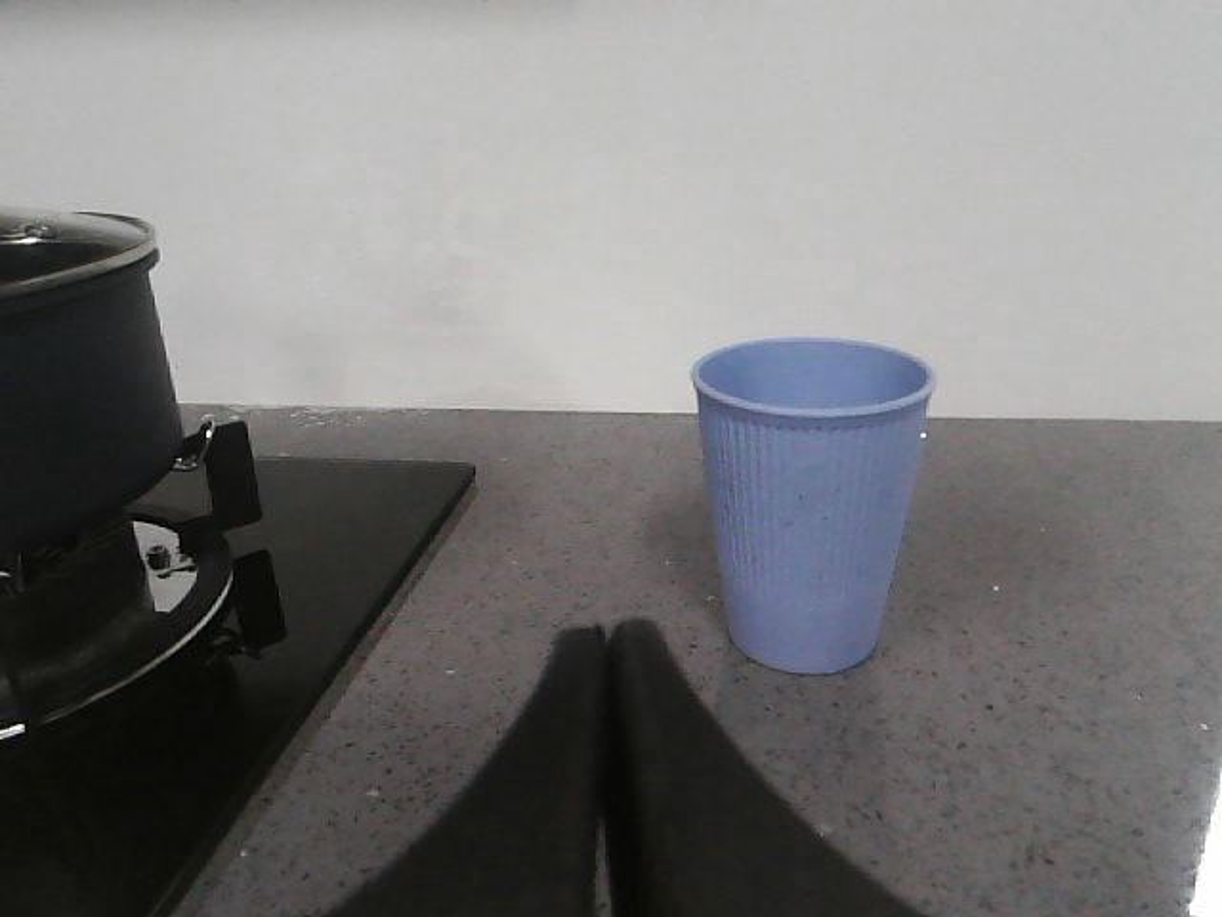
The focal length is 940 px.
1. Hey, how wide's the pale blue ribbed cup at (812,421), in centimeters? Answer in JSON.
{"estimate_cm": 6.4}
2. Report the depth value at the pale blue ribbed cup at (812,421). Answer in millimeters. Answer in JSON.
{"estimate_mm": 284}
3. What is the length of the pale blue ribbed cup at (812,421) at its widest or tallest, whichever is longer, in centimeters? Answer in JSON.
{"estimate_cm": 12.3}
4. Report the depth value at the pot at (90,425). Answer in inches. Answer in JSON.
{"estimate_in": 12.5}
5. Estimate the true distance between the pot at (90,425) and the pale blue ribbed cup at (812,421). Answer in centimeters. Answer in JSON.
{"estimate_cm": 23.8}
